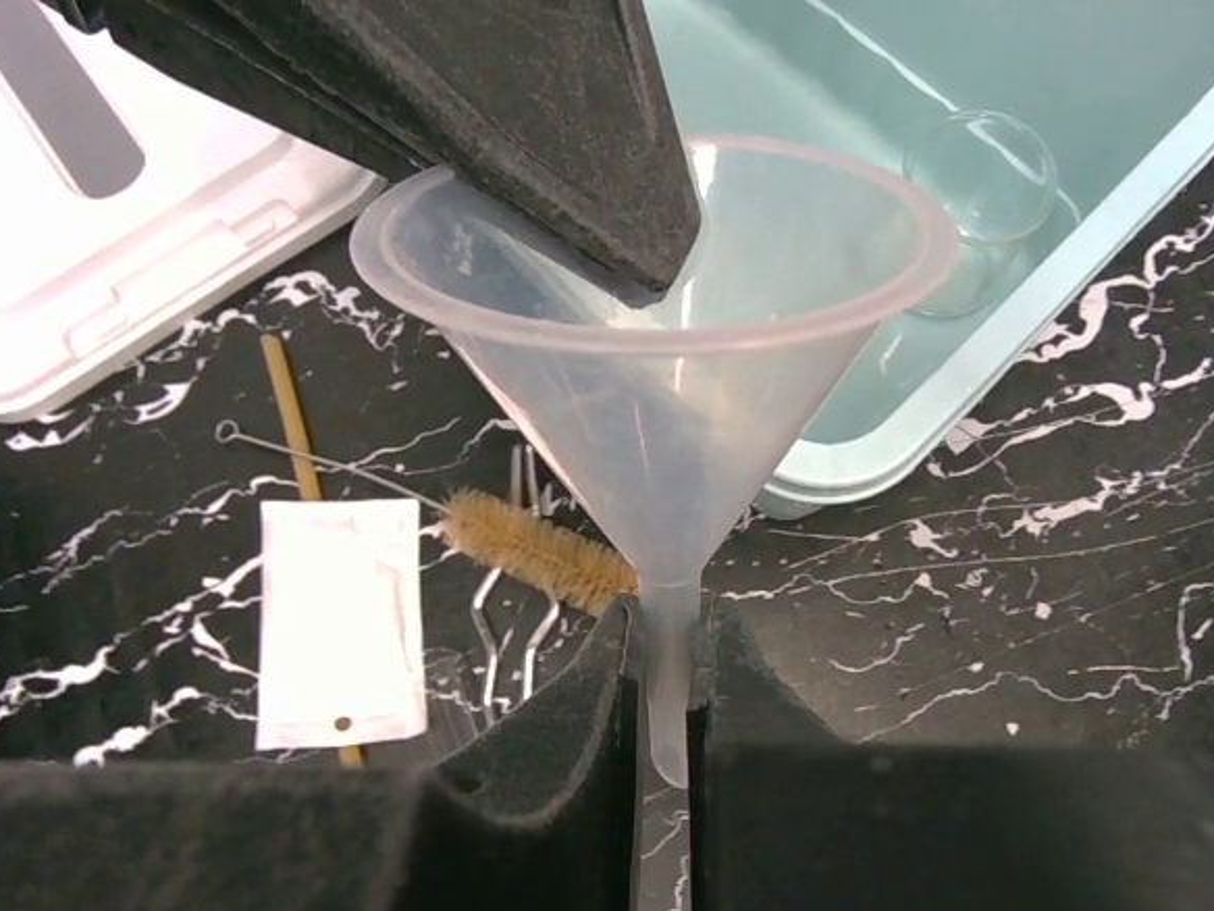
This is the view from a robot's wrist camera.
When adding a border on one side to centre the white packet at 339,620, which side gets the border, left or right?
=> Left.
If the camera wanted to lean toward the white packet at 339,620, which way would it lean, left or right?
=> Left.
